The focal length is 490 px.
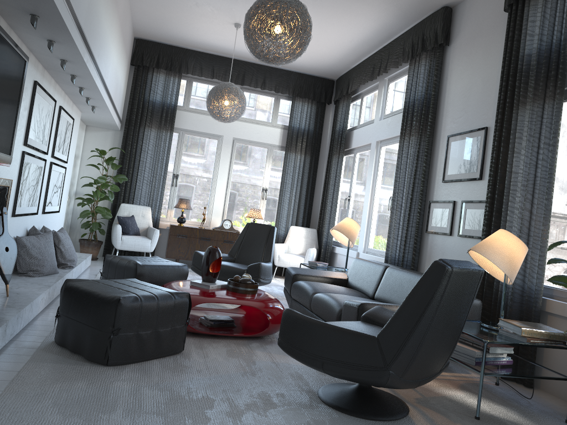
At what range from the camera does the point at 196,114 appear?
7.66 meters

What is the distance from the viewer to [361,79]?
22.5 ft

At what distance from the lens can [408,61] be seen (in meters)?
5.89

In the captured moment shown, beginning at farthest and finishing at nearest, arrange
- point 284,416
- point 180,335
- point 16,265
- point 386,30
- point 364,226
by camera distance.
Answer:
point 364,226 → point 386,30 → point 16,265 → point 180,335 → point 284,416

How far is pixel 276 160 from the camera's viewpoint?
799 cm

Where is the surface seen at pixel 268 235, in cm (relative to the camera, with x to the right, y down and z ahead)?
(-17, 48, 554)

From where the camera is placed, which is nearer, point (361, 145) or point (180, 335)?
point (180, 335)

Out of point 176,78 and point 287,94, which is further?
point 287,94

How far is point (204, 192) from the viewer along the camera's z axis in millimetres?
7690

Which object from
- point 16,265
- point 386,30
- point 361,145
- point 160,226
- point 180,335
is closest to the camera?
point 180,335

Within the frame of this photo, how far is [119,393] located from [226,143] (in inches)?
227

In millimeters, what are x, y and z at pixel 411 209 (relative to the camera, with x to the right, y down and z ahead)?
(1329, 172, 5088)

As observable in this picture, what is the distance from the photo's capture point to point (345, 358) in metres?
2.25

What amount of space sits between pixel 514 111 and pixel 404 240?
1.80 metres

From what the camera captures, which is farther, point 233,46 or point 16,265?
point 233,46

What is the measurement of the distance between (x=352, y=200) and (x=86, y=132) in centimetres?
404

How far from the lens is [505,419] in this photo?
261 centimetres

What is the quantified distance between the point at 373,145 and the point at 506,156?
277 cm

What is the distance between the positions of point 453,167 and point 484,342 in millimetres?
2369

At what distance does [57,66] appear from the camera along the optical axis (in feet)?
13.2

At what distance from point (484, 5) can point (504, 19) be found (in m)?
0.40

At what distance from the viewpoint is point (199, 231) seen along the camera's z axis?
715cm

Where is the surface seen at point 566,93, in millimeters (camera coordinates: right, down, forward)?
(2025, -709, 3509)
